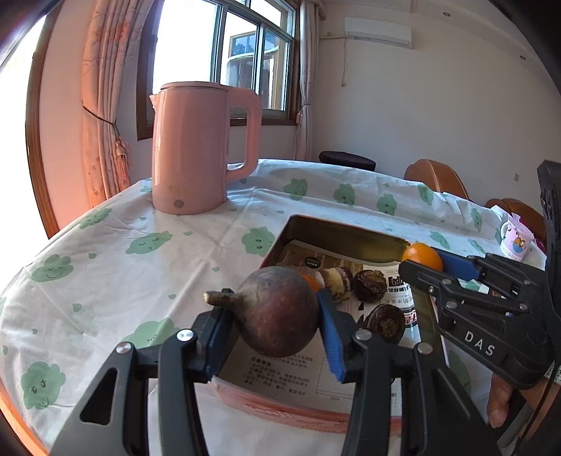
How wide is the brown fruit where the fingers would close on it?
43 millimeters
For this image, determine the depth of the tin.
238 millimeters
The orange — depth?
141 millimeters
